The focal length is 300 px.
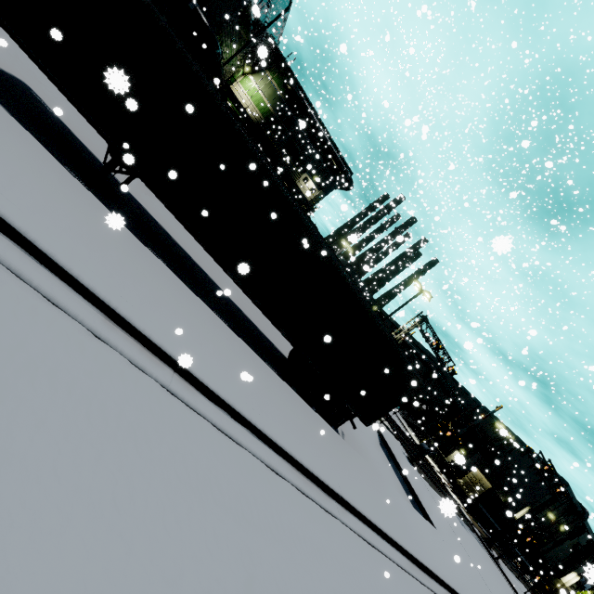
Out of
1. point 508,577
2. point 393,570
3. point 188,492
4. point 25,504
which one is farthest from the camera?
point 508,577

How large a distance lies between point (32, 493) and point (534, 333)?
1010cm

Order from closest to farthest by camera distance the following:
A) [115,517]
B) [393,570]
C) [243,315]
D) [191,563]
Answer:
[115,517] → [191,563] → [393,570] → [243,315]

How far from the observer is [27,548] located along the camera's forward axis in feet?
7.13

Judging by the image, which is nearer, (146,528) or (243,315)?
(146,528)

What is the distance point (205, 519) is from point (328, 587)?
9.04 feet

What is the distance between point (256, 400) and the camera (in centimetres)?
645

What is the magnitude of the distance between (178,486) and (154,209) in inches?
392

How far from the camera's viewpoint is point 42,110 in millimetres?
8203

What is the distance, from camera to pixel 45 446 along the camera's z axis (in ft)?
8.86

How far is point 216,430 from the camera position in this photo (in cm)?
503

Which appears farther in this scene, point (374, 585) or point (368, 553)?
point (368, 553)

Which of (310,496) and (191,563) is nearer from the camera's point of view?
(191,563)

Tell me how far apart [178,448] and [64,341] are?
6.55 feet

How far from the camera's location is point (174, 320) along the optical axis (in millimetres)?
5688

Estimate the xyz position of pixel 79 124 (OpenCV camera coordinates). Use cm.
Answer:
(-739, -584, 1008)

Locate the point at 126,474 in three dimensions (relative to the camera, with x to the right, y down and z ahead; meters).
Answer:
(-1.82, 1.90, 3.18)

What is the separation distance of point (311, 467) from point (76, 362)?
508 cm

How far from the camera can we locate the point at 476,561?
18.7 m

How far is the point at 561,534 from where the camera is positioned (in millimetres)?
56281

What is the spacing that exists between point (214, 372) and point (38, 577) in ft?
11.8

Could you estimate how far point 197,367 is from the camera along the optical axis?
5.21 m

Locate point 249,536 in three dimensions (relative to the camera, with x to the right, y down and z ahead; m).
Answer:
(-0.65, 3.28, 4.07)
